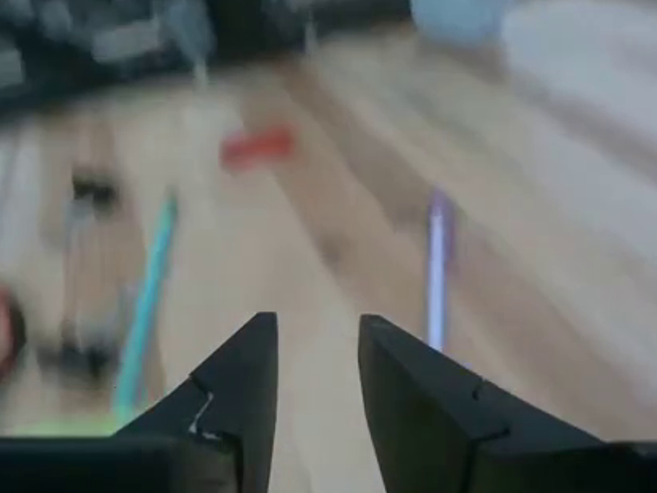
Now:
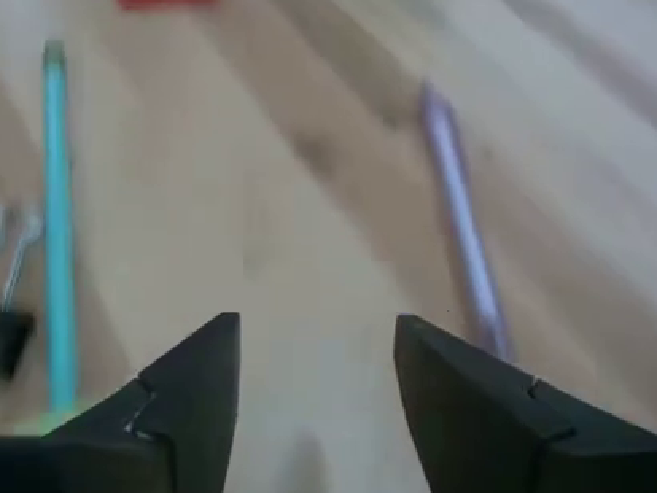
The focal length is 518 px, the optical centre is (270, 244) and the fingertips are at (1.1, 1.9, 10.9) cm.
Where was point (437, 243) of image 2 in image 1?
[416, 313]
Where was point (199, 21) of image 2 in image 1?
[274, 166]
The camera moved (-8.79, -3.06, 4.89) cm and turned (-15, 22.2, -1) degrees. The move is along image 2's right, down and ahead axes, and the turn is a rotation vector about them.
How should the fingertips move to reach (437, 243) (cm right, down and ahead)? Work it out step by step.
Match in image 1: (416, 313)
Lens distortion: small
Without the rotation = (416, 313) rotated by (15, -22.2, 1) degrees = (210, 176)
Disparity in x = 210 - 437 = -227 px
Pixels from centre = 210 - 270 = -60 px
Depth = (focal length * move right - pixels from centre * move ahead) / disparity = (518 * (-8.79) - (-60) * 4.89) / (-227) = (-4553.22 - (-293.4)) / (-227) = -4259.82 / (-227) = 18.8 cm
Right of the camera = (x - centre x) * depth / focal length = (437 - 270) * 18.8 / 518 = 6.1 cm
Down from the camera = (y - centre y) * depth / focal length = (243 - 244) * 18.8 / 518 = 0.0 cm
From the fingertips = (right, down, depth) - fingertips = (6.1, 0.0, 18.8) - (1.1, 1.9, 10.9) = (5.0, -1.9, 7.9) cm
If I closed now, would that point be between the fingertips? no
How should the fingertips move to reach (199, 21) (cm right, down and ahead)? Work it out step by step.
Match in image 1: (274, 166)
Lens distortion: small
Without the rotation = (274, 166) rotated by (15, -22.2, 1) degrees = (56, 2)
Disparity in x = 56 - 199 = -143 px
Pixels from centre = 56 - 270 = -214 px
Depth = (focal length * move right - pixels from centre * move ahead) / disparity = (518 * (-8.79) - (-214) * 4.89) / (-143) = (-4553.22 - (-1046.46)) / (-143) = -3506.76 / (-143) = 24.5 cm
Right of the camera = (x - centre x) * depth / focal length = (199 - 270) * 24.5 / 518 = -3.4 cm
Down from the camera = (y - centre y) * depth / focal length = (21 - 244) * 24.5 / 518 = -10.5 cm
From the fingertips = (right, down, depth) - fingertips = (-3.4, -10.5, 24.5) - (1.1, 1.9, 10.9) = (-4.5, -12.4, 13.6) cm
If I closed now, would that point be between the fingertips? no
